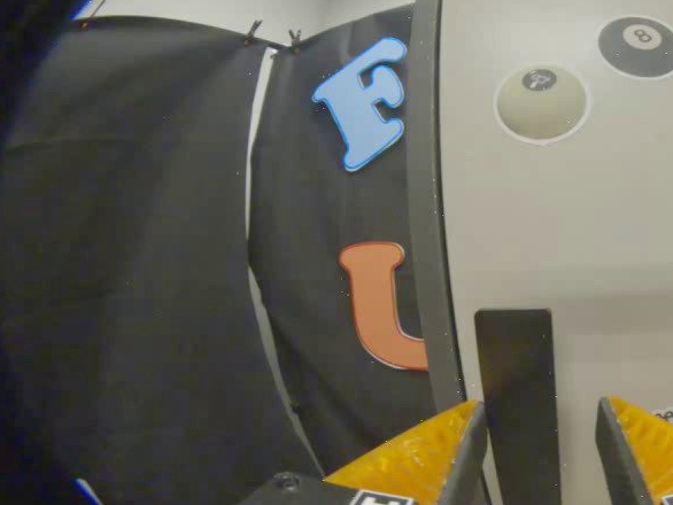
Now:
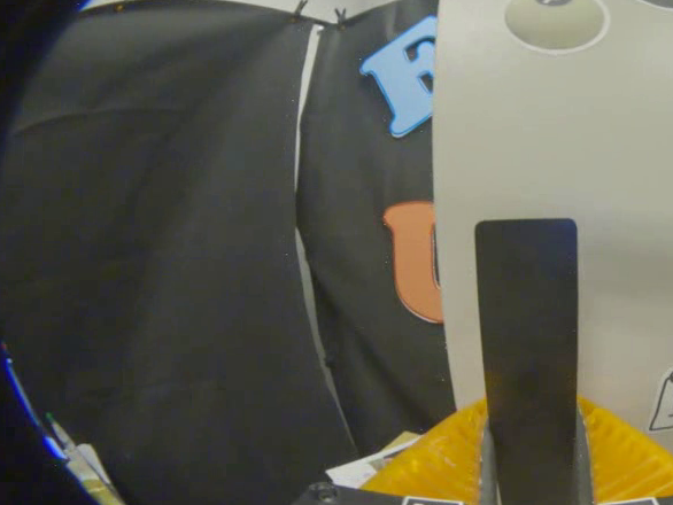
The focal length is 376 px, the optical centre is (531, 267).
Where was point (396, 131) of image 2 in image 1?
[350, 164]
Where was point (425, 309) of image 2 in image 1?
[390, 355]
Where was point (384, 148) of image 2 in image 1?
[337, 183]
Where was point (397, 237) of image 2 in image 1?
[356, 278]
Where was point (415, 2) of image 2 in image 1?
[371, 23]
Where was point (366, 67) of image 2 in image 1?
[319, 94]
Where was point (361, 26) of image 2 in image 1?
[315, 50]
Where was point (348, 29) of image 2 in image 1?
[302, 52]
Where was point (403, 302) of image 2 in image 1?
[366, 347]
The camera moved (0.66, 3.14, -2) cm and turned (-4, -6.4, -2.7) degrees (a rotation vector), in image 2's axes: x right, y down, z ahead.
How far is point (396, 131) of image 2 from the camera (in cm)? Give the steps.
Match in image 1: (350, 164)
Lens distortion: too large to triangulate
Depth: about 76.5 cm
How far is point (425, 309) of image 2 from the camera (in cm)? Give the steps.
Match in image 1: (390, 355)
Lens distortion: too large to triangulate
Depth: about 76.3 cm
